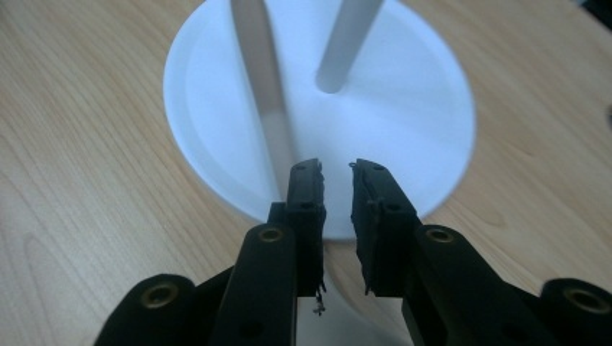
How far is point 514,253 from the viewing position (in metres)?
0.20

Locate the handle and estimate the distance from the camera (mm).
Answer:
(260, 71), 206 mm

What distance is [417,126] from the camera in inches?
8.32

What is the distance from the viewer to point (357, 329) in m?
0.17

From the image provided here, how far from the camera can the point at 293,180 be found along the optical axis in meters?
0.09

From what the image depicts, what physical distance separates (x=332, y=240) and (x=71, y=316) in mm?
134

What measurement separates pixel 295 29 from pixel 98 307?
206 mm

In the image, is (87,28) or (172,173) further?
(87,28)

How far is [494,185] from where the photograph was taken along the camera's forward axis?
8.43 inches

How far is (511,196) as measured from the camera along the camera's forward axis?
0.699 feet

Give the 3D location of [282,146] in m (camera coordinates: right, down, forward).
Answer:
(-0.014, -0.016, 0.190)

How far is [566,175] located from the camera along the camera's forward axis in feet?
0.75

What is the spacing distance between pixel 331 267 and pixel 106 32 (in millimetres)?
212

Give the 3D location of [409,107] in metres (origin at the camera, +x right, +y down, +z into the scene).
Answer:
(0.071, -0.045, 0.216)

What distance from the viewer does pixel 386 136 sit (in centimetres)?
20.5

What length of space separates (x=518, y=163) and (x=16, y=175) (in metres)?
0.32

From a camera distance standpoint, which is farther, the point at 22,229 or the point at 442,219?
the point at 442,219
